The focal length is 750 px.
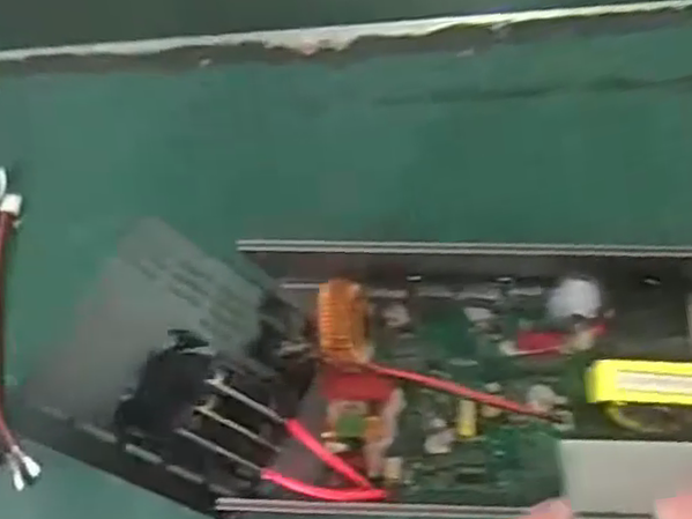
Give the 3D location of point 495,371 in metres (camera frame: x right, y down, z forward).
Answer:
(0.066, 0.049, 0.316)

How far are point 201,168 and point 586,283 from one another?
190 millimetres

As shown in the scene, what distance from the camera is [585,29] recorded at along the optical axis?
1.148 feet

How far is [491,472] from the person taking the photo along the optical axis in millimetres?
307

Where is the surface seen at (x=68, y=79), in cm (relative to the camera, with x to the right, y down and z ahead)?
(-13.3, -8.8, 39.2)

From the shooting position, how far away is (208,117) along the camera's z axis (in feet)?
1.209

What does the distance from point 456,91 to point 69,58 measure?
0.192 m

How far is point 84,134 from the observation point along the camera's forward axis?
0.382m

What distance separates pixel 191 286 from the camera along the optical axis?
337 millimetres

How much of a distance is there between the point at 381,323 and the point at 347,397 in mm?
35

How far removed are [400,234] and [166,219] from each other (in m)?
0.108

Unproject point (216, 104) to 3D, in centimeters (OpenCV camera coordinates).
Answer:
(-5.9, -7.4, 37.0)

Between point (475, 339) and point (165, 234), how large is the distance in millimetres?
149

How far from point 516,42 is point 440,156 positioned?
6.7 centimetres

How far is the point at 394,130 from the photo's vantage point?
1.154ft

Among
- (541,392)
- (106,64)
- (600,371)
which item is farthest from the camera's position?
(106,64)

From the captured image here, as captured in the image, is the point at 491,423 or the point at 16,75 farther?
the point at 16,75

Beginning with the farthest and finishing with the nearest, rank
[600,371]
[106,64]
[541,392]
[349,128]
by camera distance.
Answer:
[106,64] → [349,128] → [541,392] → [600,371]

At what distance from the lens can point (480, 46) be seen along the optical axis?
351 mm

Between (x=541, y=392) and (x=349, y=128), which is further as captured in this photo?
(x=349, y=128)

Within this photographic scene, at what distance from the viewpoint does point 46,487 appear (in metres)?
0.345

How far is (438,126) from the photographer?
34.9 centimetres

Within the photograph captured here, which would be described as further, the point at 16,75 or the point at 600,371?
the point at 16,75
